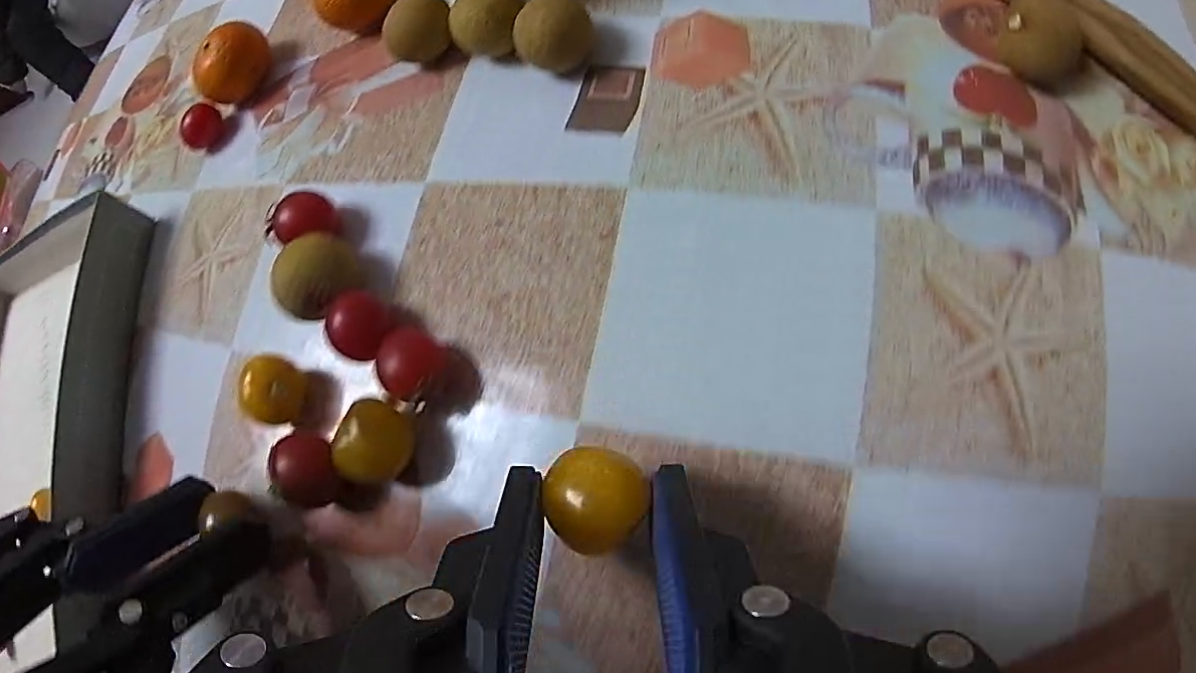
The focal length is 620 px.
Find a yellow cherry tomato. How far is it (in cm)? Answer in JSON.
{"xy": [595, 500], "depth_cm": 10.9}
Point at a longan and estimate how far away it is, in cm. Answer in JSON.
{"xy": [1042, 36], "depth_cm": 12.0}
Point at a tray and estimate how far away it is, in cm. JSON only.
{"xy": [106, 329], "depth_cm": 19.9}
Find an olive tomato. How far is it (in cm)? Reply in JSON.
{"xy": [227, 510], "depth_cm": 14.8}
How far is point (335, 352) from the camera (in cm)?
16.2
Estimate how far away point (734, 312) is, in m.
0.145
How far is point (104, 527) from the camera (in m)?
0.128
